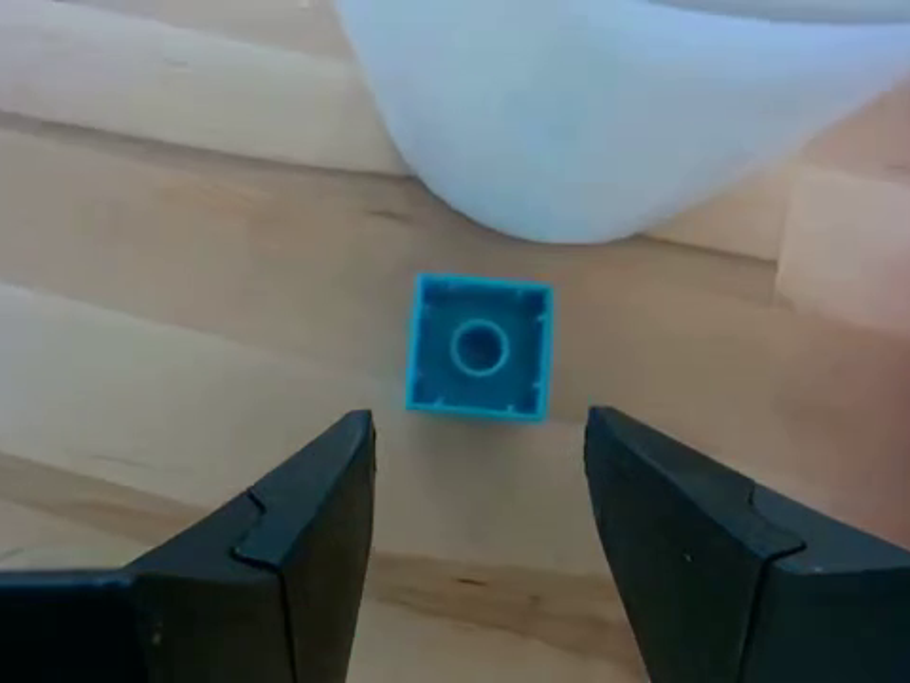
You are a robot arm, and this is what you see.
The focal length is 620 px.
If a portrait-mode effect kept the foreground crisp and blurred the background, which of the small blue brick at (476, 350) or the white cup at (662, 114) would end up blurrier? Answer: the small blue brick
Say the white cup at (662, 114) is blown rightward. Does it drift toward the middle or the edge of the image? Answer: the edge
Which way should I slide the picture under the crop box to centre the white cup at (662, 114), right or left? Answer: left
